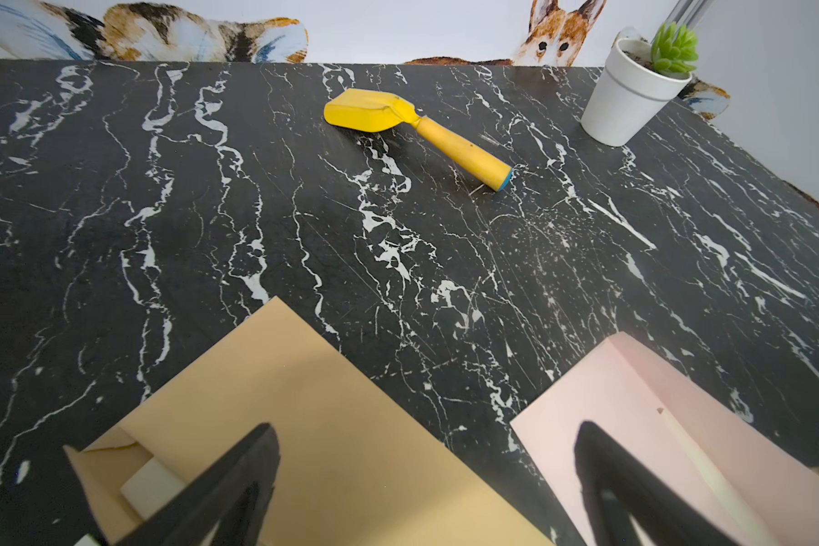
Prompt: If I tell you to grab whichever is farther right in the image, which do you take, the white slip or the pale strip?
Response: The pale strip

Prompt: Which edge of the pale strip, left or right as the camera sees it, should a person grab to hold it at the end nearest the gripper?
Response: Left

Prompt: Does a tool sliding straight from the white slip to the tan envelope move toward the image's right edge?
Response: Yes

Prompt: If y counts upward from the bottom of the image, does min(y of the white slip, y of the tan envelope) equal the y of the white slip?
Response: Yes

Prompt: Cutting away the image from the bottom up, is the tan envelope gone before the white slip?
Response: No

